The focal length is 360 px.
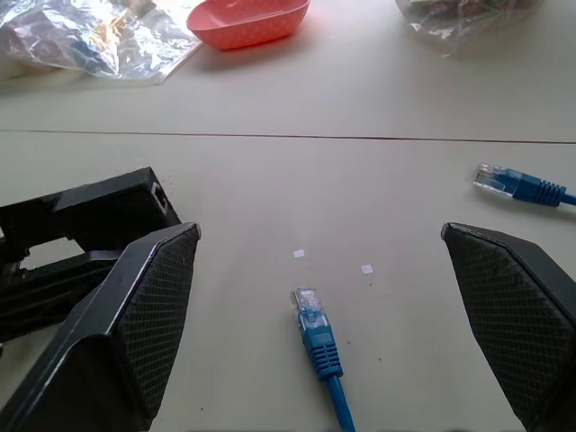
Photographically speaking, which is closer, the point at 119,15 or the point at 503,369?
the point at 503,369

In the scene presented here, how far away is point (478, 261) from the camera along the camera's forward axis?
3.29 inches

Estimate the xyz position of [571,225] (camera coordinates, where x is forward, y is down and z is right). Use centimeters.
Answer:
(16.5, 0.5, 13.5)

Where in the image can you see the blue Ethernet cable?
[319,352]

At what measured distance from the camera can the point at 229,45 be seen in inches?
15.88

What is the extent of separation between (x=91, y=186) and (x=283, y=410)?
0.427 feet

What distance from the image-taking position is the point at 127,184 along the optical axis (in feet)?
0.532

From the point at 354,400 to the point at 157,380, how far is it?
0.295 feet

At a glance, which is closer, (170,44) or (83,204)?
(83,204)

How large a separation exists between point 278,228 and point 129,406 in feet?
0.466

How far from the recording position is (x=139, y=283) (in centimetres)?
6.5

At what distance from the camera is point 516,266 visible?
0.070m

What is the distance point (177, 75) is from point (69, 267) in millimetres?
301

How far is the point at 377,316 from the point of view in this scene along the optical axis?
0.499ft

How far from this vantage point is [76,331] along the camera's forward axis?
0.056 meters

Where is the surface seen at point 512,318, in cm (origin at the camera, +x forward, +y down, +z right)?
(7.0, 2.1, 4.6)

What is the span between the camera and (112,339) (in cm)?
5.6

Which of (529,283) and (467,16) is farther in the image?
(467,16)
